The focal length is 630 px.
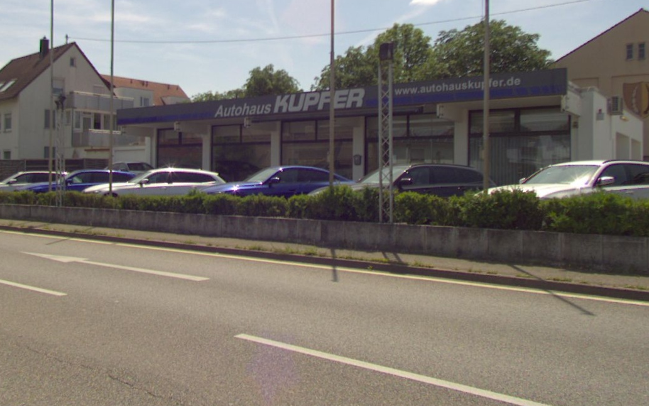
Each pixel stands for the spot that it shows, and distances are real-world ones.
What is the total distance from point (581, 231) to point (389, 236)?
9.38ft

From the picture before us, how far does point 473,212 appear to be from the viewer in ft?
33.2

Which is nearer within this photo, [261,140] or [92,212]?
[92,212]

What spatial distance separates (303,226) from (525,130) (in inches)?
510

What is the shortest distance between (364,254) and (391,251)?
0.64 meters

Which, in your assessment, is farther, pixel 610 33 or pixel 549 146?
pixel 610 33

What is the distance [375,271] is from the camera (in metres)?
9.37

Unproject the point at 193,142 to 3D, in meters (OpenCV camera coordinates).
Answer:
(-6.98, -3.08, 32.69)

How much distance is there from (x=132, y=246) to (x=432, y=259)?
6.11 meters

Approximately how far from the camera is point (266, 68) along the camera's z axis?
57.2m

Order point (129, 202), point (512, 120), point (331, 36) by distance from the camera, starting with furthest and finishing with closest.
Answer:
1. point (512, 120)
2. point (129, 202)
3. point (331, 36)

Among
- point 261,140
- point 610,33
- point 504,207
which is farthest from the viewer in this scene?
point 610,33

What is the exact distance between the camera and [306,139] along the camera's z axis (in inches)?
1186

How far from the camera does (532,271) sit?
351 inches

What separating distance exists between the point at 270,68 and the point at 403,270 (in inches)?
1967

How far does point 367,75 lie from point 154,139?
22.6m

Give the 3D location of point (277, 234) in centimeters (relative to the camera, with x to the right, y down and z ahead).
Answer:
(-93, 59, 1222)

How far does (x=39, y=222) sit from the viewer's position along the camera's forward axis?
16.8m

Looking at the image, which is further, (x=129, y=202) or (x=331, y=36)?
(x=129, y=202)

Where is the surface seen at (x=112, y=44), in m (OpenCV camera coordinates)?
(-5.69, -4.13, 16.06)

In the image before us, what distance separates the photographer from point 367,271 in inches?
372

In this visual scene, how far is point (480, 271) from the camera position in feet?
29.5

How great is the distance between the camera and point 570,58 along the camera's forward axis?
52.4 metres
